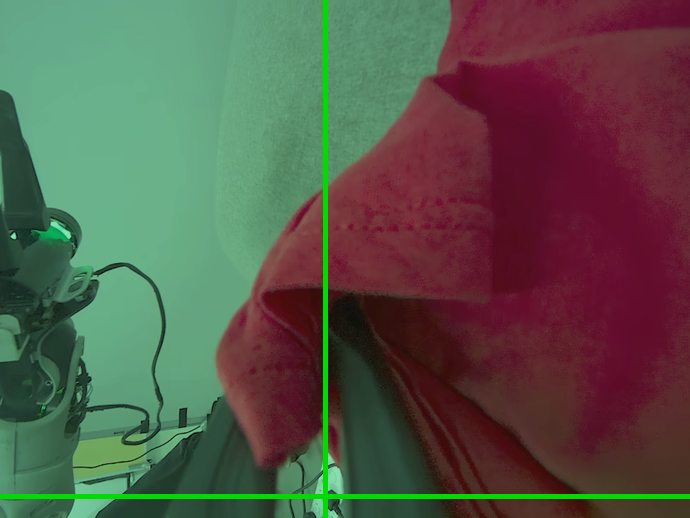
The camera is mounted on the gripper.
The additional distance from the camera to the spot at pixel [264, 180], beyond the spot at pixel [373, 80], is 12.3 cm.
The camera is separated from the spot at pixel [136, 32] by 51.2 cm.
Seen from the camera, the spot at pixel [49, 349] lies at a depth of 20.7 cm.
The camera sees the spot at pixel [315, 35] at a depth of 23.4 cm.
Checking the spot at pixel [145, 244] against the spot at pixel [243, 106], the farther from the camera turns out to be the spot at pixel [145, 244].
